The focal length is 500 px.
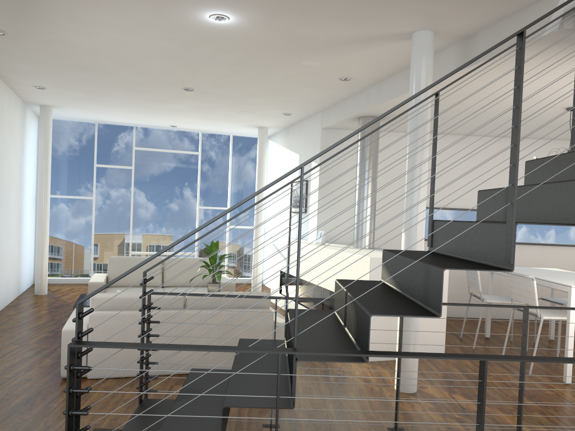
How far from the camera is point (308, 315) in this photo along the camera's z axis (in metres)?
2.45

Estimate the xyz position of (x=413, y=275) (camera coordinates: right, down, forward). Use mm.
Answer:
(518, 192, 2044)

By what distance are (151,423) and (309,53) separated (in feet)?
9.27

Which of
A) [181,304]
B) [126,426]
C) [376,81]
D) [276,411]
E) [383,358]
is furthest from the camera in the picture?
[376,81]

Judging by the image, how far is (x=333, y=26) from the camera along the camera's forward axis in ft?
10.7

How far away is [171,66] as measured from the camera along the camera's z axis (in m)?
4.33

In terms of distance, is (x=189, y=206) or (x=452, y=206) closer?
(x=452, y=206)

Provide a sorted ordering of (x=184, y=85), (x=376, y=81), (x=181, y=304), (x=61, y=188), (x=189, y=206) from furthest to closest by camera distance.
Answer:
(x=189, y=206) > (x=61, y=188) > (x=184, y=85) > (x=376, y=81) > (x=181, y=304)

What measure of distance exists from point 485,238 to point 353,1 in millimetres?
1686

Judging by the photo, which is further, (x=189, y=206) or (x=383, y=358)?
(x=189, y=206)

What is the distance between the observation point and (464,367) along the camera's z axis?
3961mm

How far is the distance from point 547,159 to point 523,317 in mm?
900

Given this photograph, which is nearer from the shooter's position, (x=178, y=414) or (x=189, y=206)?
(x=178, y=414)

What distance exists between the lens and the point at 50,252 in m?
7.32

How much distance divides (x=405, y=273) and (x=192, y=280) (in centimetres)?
431

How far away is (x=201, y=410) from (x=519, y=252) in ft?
16.8

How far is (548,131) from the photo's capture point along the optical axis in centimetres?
550

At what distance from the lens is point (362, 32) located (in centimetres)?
335

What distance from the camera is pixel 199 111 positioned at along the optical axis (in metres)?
6.23

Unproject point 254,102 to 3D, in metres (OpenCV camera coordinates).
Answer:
(-0.38, -1.42, 5.60)

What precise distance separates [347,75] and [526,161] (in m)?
2.15

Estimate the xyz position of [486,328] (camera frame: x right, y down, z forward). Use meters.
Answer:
(2.00, 1.00, 5.01)

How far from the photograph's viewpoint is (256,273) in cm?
722
